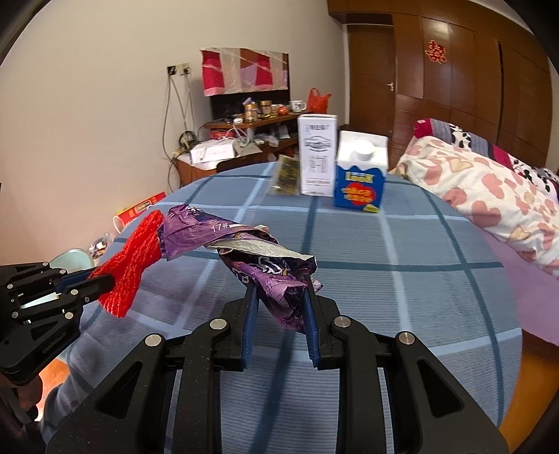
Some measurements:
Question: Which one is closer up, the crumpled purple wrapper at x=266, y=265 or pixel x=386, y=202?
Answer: the crumpled purple wrapper at x=266, y=265

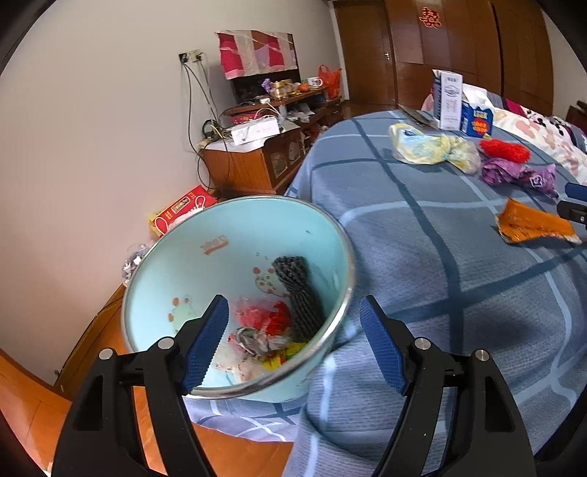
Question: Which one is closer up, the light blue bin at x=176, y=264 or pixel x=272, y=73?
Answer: the light blue bin at x=176, y=264

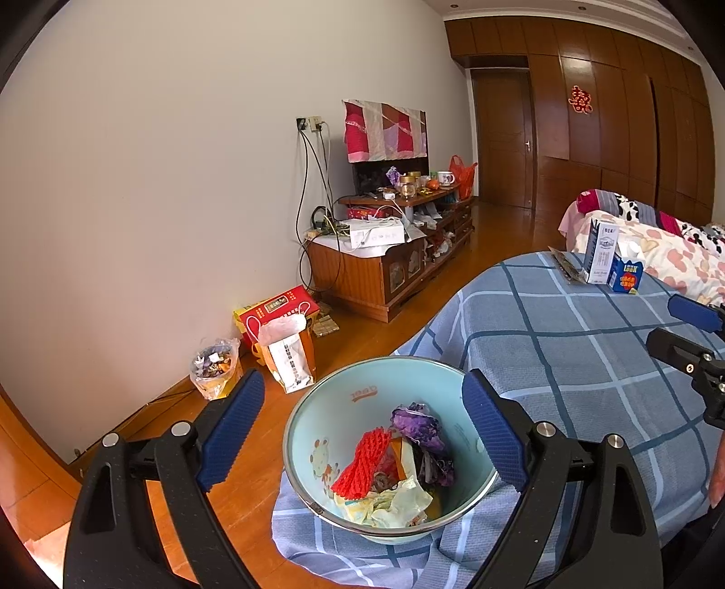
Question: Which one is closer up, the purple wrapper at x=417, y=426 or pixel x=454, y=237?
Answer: the purple wrapper at x=417, y=426

